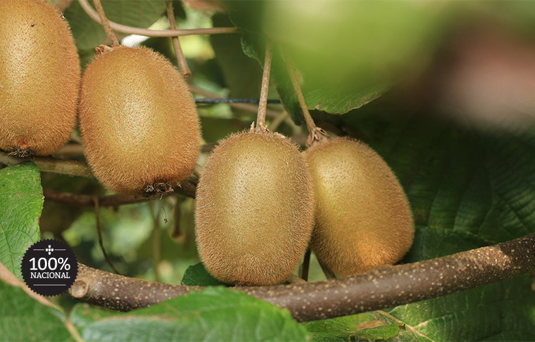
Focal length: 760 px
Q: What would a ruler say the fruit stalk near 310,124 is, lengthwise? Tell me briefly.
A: About 1.8 inches, I think.
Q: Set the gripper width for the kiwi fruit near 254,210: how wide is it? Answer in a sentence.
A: That'd be about 2.0 inches.
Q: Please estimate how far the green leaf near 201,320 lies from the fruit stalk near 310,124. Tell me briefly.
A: roughly 5.7 inches
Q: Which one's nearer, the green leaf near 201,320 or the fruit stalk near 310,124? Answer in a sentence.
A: The green leaf is in front.
